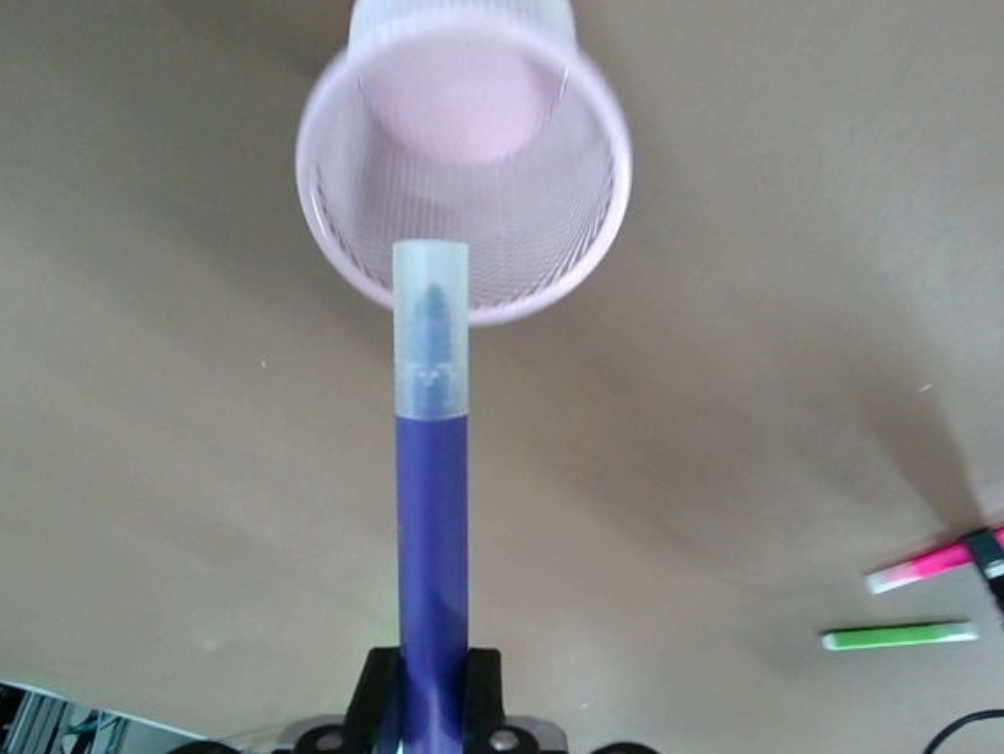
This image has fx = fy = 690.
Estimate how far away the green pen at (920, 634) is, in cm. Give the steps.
True span ≈ 13.7 cm
Edge pixels: (821, 642), (976, 630)
Apparent span = √((976 - 821)² + (642 - 630)²) = 155 px
Depth = focal length · true span / apparent span = 690 · 13.7 / 155 = 61.0 cm
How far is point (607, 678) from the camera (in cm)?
70.0
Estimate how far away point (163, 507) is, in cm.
46.0
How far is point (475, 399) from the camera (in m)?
0.383
